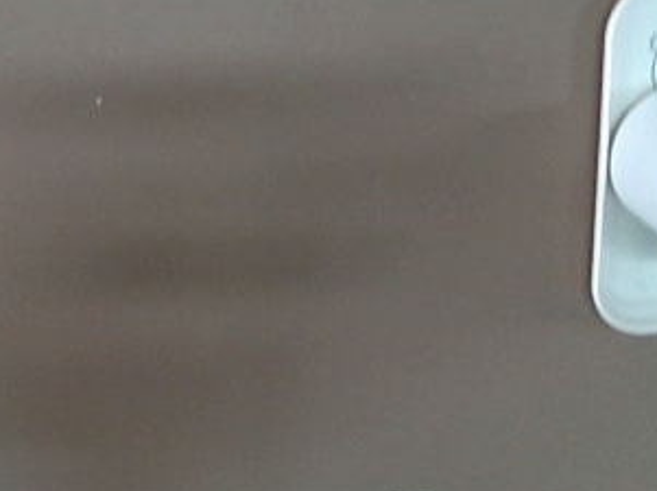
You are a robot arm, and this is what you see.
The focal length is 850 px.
(1) Which is the far one, the spot at column 90, row 147 or the spot at column 470, row 334? Use a full sentence.
Solution: In terms of distance to the camera, between the spot at column 90, row 147 and the spot at column 470, row 334 the larger belongs to the spot at column 470, row 334.
(2) Distance of the spot at column 153, row 465 from the lens? In centimetres, please. Use a full sentence.
Solution: The depth of the spot at column 153, row 465 is 56.5 centimeters.
(3) How far is the spot at column 232, row 483 from where the picture was taken? In centimetres, please. Use a full sentence.
Solution: The z-distance from the camera to the spot at column 232, row 483 is 57.7 centimeters.
(4) Please give distance of the spot at column 470, row 334 from the spot at column 153, row 465. In centimetres, please. Use a full sentence.
Solution: From the spot at column 470, row 334 to the spot at column 153, row 465 it is 22.5 centimeters.
(5) Find the depth of the spot at column 125, row 217. In centimetres, please. Use a full sentence.
Solution: The distance between the lens and the spot at column 125, row 217 is 49.5 centimeters.
(6) From where this photo was taken, how far away is the spot at column 84, row 350? In centimetres, please. Use a full sentence.
Solution: Measured from the camera, the spot at column 84, row 350 is 52.5 centimeters away.
(7) If I drew a straight line from the spot at column 60, row 79 to the spot at column 232, row 483, how long would it be? In centimetres, please. Use a full sentence.
Solution: The real-world distance between the spot at column 60, row 79 and the spot at column 232, row 483 is approximately 29.3 centimeters.
